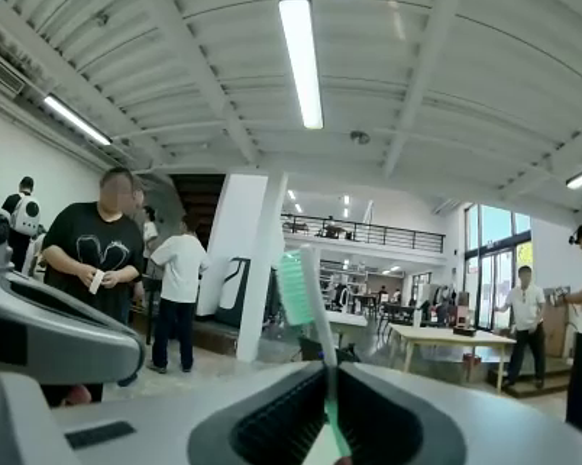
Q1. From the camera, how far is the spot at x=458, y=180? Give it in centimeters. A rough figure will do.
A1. Approximately 260 centimeters.

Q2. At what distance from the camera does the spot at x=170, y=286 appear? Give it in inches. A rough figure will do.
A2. Approximately 78 inches.

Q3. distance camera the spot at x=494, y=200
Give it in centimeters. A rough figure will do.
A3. Approximately 248 centimeters.

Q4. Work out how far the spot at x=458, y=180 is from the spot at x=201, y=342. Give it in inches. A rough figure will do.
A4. Approximately 171 inches.

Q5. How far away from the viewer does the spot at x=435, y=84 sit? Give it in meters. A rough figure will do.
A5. Approximately 1.35 meters.

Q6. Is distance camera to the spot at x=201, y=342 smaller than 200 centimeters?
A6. No.

